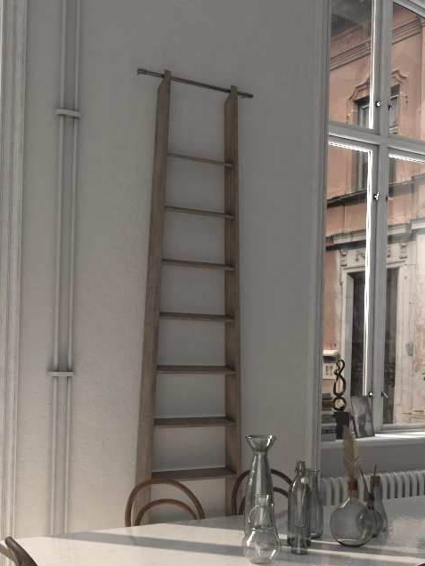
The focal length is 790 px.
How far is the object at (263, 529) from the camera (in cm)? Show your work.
Opposite edges: (256, 496), (268, 564)
Real size ≈ 22.9 cm
Size in the image = √((268 - 256)² + (564 - 496)²) = 69 px
Distance from the camera = focal length × real size / size in the image = 790 × 22.9 / 69 = 262.2 cm
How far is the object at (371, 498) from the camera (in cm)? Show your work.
Opposite edges: (360, 461), (372, 536)
Real size ≈ 29.1 cm
Size in the image = √((372 - 360)² + (536 - 461)²) = 76 px
Distance from the camera = focal length × real size / size in the image = 790 × 29.1 / 76 = 302.5 cm
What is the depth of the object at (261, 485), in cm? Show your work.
Opposite edges: (250, 435), (247, 535)
Real size ≈ 36.8 cm
Size in the image = √((250 - 247)² + (535 - 435)²) = 100 px
Distance from the camera = focal length × real size / size in the image = 790 × 36.8 / 100 = 290.7 cm
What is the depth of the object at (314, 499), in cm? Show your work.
Opposite edges: (313, 468), (317, 538)
Real size ≈ 26.4 cm
Size in the image = √((317 - 313)² + (538 - 468)²) = 70 px
Distance from the camera = focal length × real size / size in the image = 790 × 26.4 / 70 = 297.9 cm
